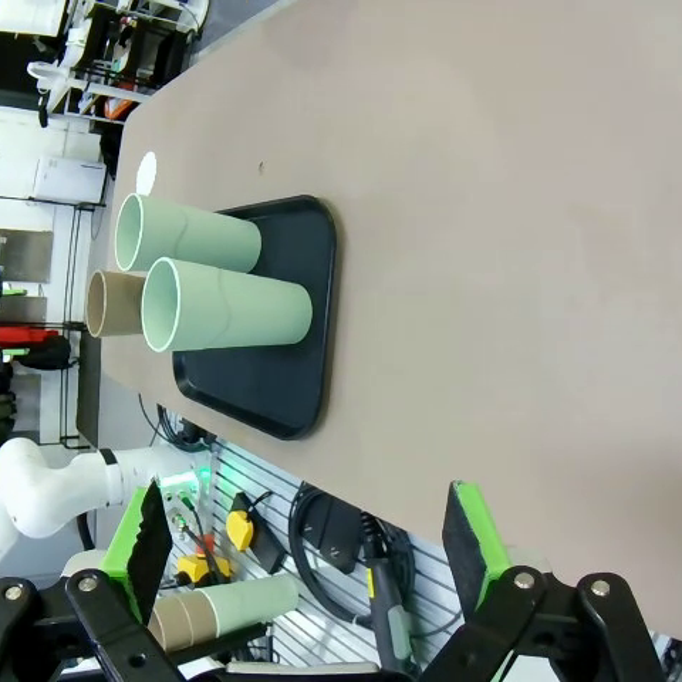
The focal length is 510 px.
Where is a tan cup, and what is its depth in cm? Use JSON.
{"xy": [115, 291], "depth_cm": 60.1}
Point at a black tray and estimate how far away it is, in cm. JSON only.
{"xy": [267, 387], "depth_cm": 59.9}
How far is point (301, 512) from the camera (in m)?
0.752
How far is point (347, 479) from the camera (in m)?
0.495
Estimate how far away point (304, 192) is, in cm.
55.0
